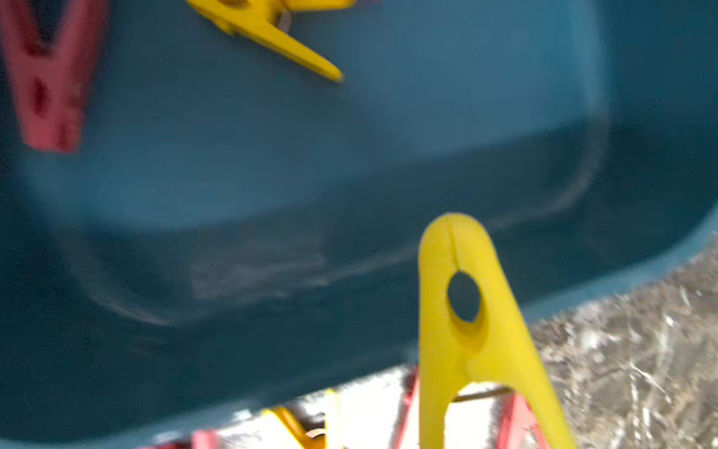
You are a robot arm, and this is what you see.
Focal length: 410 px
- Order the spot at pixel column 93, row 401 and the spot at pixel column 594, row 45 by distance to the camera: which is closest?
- I'd say the spot at pixel column 93, row 401.
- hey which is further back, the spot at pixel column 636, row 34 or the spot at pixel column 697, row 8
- Probably the spot at pixel column 636, row 34.
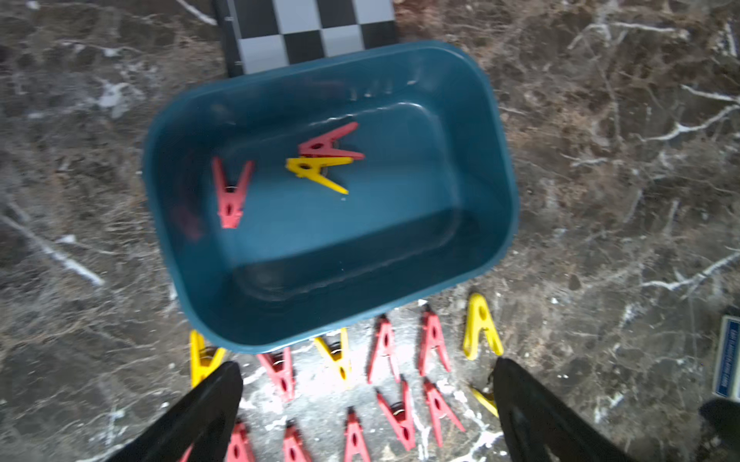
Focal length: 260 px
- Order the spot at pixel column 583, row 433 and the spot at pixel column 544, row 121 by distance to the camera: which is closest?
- I'd say the spot at pixel column 583, row 433.
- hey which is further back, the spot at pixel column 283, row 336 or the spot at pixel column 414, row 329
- Probably the spot at pixel column 414, row 329.
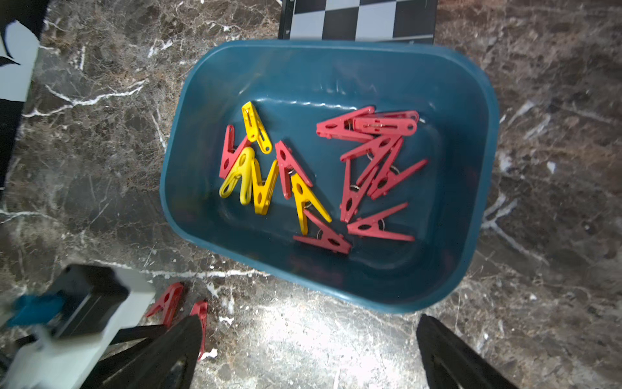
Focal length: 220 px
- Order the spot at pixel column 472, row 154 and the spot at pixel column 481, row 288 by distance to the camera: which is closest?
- I'd say the spot at pixel column 472, row 154.
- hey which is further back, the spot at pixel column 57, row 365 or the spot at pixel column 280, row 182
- Probably the spot at pixel column 280, row 182.
